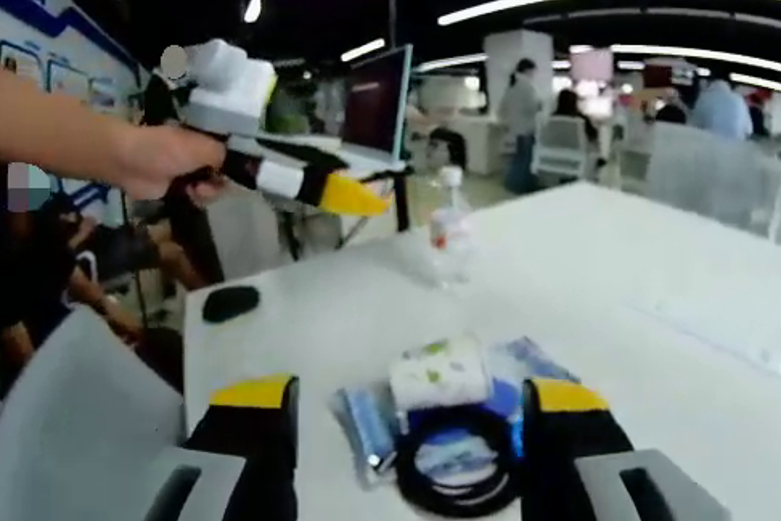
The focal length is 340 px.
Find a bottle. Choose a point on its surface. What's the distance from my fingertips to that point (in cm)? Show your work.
Where the fingertips would meet: at (433, 370), depth: about 12.8 cm
Bottle: at (450, 221), depth: about 46.7 cm
Forward = object depth - fingertip depth = 46.7 - 12.8 = 33.9 cm
Right of the fingertips: about 5.1 cm
Down from the fingertips: about -6.9 cm
Straight-line distance = sqrt(forward^2 + right^2 + down^2) = sqrt(33.9^2 + 5.1^2 + (-6.9)^2) = 35.0 cm
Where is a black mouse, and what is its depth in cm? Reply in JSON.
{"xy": [225, 304], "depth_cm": 45.8}
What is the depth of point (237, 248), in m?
1.776
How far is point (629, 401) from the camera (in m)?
0.262
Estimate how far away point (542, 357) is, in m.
0.320
